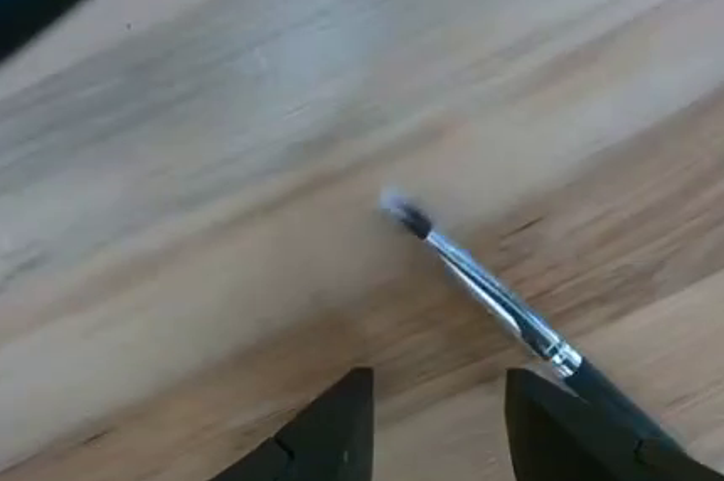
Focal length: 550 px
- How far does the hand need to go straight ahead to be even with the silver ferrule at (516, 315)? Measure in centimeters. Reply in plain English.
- In the gripper's forward direction, the gap from the tips to the silver ferrule at (516, 315) measures 1 centimeter.
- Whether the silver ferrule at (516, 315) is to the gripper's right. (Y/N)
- Y
